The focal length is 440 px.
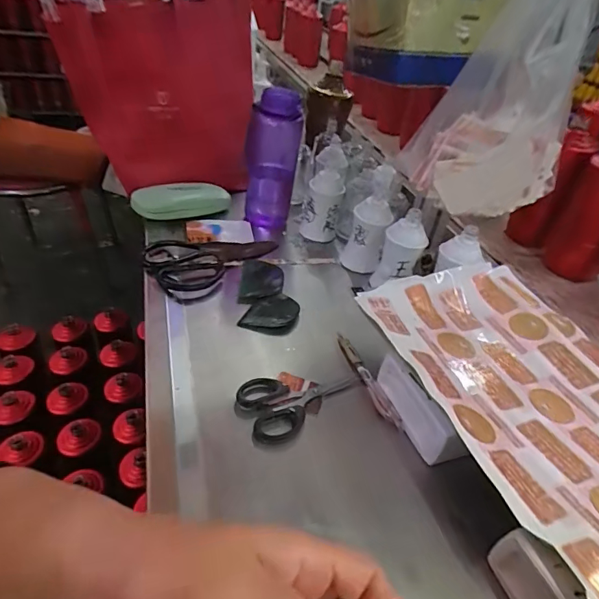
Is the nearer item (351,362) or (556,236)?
(351,362)

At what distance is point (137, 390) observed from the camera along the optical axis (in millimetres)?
920

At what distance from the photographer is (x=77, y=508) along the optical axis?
213 mm

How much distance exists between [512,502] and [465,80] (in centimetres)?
39.2

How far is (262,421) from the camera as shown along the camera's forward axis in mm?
413

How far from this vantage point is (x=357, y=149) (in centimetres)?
78.6

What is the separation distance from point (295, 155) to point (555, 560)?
0.58 meters

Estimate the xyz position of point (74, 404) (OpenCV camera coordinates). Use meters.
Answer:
(-0.446, 0.208, 0.876)

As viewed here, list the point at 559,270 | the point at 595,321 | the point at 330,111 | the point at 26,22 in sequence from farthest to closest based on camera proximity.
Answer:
the point at 26,22 → the point at 330,111 → the point at 559,270 → the point at 595,321

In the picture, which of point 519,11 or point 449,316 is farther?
point 449,316

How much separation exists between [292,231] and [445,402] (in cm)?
40.9

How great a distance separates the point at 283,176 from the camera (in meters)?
0.69

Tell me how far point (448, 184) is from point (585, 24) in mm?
183

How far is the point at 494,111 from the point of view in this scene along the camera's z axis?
466 millimetres

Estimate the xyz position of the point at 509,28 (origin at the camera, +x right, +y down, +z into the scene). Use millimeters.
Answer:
(200, -259, 421)

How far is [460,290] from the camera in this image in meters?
0.53

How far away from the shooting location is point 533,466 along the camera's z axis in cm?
35.5

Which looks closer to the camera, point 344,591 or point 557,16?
point 344,591

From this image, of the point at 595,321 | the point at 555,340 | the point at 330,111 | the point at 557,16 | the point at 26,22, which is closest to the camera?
the point at 557,16

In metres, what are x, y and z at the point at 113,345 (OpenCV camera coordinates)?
(-0.417, 0.103, 0.991)

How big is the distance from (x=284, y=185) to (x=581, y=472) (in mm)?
533

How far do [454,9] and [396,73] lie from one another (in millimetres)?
75

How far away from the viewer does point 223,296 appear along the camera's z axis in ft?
1.80
